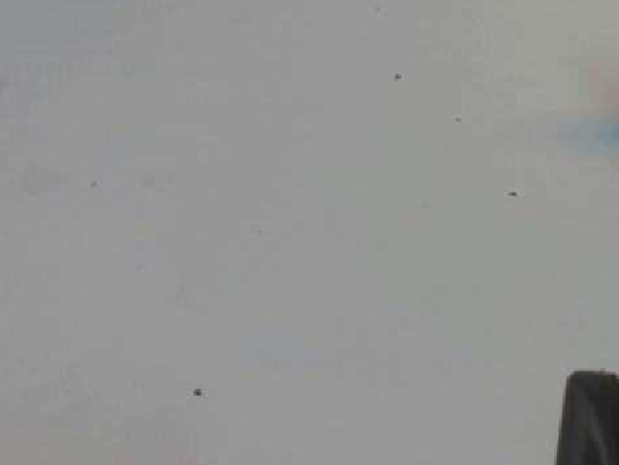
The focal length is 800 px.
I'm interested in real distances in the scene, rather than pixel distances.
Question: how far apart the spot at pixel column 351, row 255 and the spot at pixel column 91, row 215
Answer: Approx. 11.8 centimetres

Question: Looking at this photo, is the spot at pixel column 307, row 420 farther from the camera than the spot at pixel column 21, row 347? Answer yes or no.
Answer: No

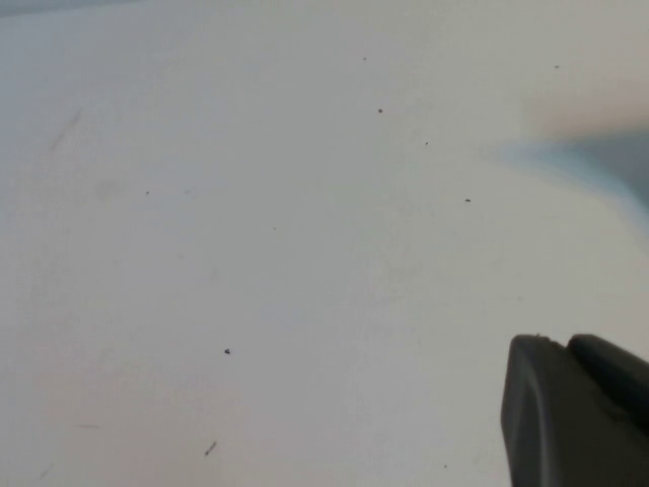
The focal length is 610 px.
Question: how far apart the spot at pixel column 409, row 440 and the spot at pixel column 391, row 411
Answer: Approx. 1.4 centimetres

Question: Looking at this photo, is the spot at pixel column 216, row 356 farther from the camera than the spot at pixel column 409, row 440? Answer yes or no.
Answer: Yes

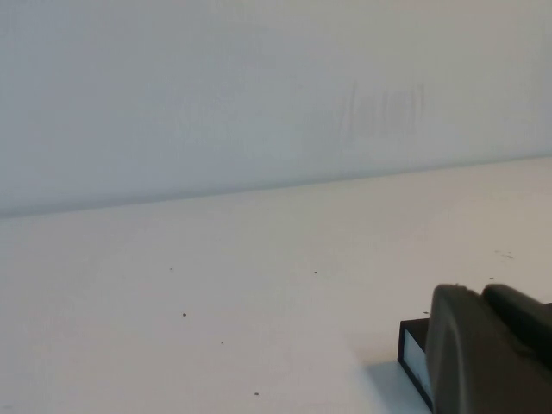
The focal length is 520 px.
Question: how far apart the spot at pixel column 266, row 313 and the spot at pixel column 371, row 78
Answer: Approx. 38.3 centimetres

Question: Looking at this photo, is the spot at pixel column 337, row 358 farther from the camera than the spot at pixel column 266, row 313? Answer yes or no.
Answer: No

